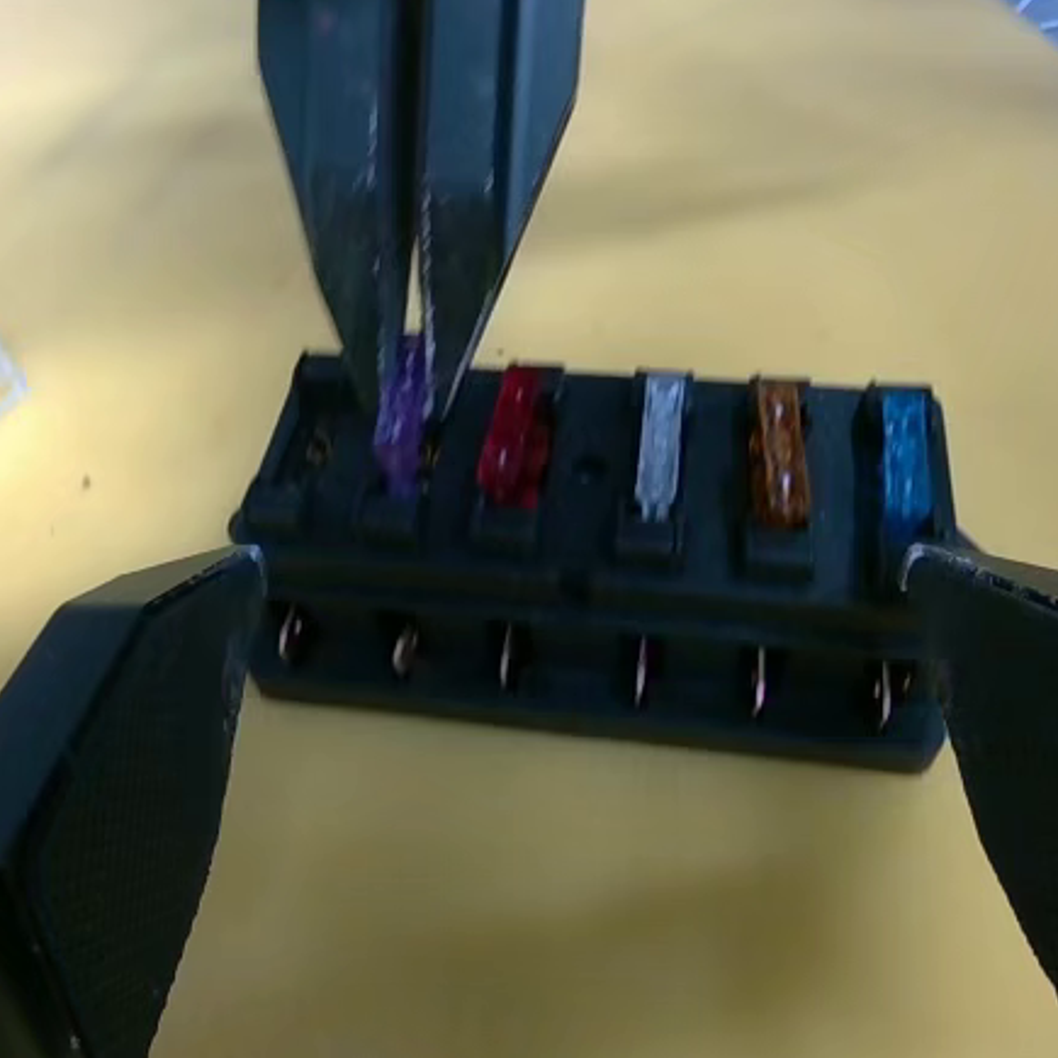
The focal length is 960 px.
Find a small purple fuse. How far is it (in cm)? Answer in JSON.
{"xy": [404, 404], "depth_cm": 12.1}
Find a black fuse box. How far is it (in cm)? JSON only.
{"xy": [577, 614], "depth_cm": 12.0}
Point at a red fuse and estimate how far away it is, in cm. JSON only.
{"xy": [511, 465], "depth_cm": 12.0}
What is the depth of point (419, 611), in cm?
12.4
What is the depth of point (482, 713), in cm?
13.2
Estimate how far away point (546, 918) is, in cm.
11.8
